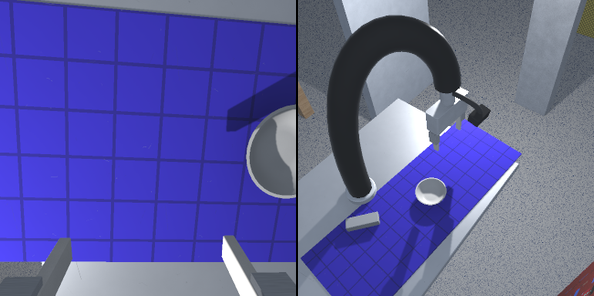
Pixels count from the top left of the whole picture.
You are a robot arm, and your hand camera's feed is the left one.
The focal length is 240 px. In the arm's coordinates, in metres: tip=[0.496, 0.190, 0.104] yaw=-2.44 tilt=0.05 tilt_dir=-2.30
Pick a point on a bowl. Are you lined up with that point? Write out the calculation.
Bowl: pixel (292, 151)
Where the gripper would land: (143, 193)
Offset right in the picture ≈ 0.157 m
Offset up in the picture ≈ 0.044 m
Picture right, in the arm's axes = (cos(yaw), sin(yaw)) = (cos(-2.44), sin(-2.44)) = (-0.764, -0.645)
Picture up, in the arm's axes = (-sin(yaw), cos(yaw)) = (0.645, -0.764)
Move = offset right · picture right + offset up · picture up = 0.157 · (-0.764, -0.645) + 0.044 · (0.645, -0.764) = (-0.092, -0.135) m
New position = tip + move = (0.496, 0.190) + (-0.092, -0.135) = (0.404, 0.055) m
Distance to move = √((-0.092)² + (-0.135)²) = 0.163 m
Lined up (within 0.02 m)? 0.163 ≥ 0.02, so no
